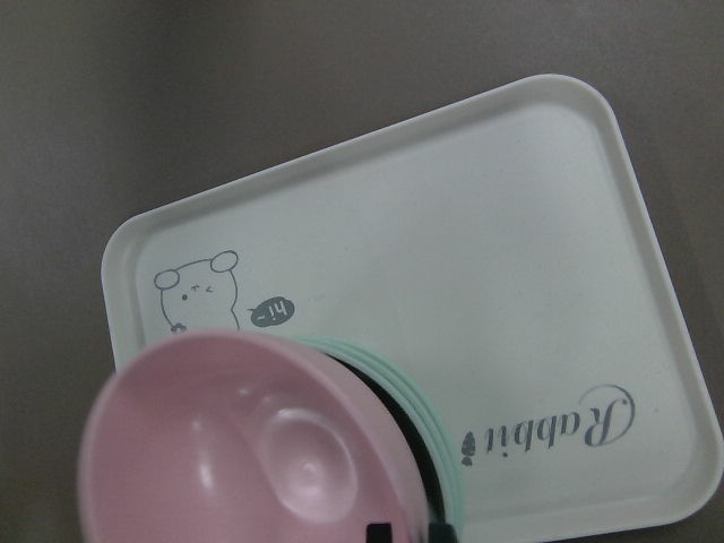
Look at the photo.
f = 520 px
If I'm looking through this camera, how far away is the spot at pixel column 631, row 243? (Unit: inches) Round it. Close to 10 in.
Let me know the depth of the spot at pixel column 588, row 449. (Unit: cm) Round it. Approximately 25 cm.
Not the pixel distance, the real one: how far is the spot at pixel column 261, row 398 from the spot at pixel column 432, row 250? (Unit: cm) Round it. About 12 cm, straight-line.
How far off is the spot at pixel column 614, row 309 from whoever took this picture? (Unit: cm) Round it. The spot at pixel column 614, row 309 sits about 26 cm away.
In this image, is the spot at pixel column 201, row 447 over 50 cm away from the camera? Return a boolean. False
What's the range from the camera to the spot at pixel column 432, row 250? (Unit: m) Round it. The camera is 0.28 m from the spot at pixel column 432, row 250.
